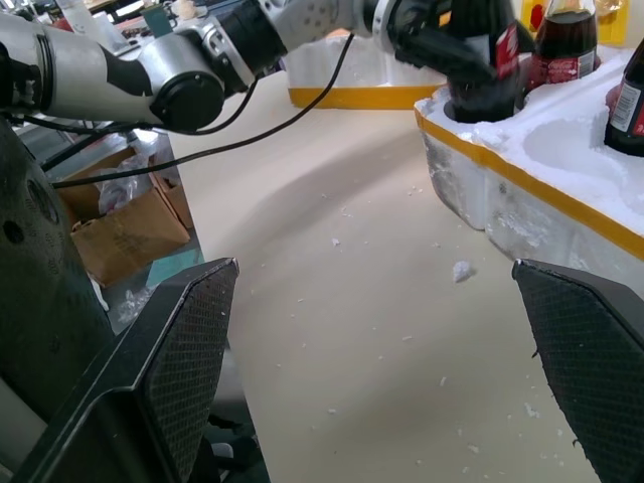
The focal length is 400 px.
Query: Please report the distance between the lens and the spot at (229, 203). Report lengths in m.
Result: 0.495 metres
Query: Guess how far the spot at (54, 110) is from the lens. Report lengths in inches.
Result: 12.0 inches
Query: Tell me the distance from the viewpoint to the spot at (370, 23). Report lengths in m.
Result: 0.322 metres
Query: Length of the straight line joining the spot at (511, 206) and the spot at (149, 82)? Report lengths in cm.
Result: 30.4 centimetres
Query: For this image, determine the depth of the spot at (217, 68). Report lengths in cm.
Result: 34.1 centimetres
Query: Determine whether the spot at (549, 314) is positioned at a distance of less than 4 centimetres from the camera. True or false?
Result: false
